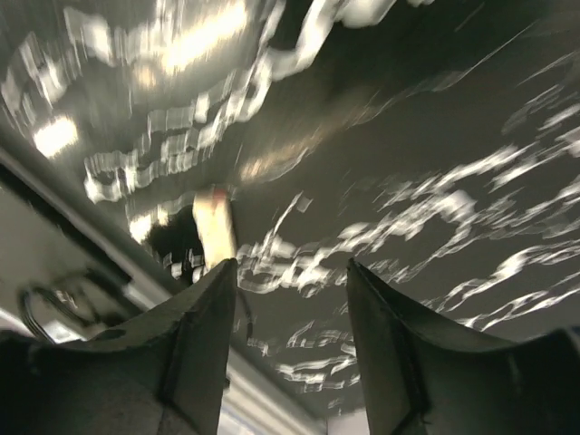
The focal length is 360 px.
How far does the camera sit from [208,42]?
0.172 m

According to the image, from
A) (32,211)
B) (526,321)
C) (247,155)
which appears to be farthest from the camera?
(526,321)

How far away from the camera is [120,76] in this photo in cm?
18.3

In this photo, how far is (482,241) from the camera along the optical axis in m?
0.249

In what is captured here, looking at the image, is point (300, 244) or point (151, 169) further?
point (300, 244)

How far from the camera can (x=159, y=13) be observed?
16.4cm

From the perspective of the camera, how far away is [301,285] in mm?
284

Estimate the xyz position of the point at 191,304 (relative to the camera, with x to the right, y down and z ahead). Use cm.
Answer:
(-2.7, 2.2, 9.5)

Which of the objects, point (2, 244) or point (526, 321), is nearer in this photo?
point (2, 244)

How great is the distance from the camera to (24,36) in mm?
172

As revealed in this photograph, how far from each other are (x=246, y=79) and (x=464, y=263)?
20.1 centimetres

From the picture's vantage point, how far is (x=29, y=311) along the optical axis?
0.301 metres

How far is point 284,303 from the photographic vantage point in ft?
0.980

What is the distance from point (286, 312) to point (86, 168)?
7.38 inches

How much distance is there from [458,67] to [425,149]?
4.6cm

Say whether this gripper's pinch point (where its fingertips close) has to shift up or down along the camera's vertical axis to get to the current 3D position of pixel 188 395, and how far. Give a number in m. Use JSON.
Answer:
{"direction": "down", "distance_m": 0.022}

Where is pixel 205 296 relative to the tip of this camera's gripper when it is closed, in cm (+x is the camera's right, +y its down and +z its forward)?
(-2.3, 0.2, -4.8)

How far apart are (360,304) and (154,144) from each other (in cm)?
15.4

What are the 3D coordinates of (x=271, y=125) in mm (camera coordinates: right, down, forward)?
(-12, -54, 198)

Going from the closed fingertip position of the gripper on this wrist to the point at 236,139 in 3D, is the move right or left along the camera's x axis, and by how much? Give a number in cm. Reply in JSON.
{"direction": "left", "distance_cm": 3.1}

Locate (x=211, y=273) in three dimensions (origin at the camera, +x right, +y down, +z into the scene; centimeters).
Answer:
(-2.9, 1.9, 12.7)

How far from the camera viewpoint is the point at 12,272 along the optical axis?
274 millimetres

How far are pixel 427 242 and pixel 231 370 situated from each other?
24.5 centimetres

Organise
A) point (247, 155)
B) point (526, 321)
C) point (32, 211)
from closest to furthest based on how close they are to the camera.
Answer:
point (247, 155) < point (32, 211) < point (526, 321)

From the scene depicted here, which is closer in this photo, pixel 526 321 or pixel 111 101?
pixel 111 101

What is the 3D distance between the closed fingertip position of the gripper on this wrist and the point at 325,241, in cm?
10.6

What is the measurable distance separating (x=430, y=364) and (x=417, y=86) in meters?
0.160
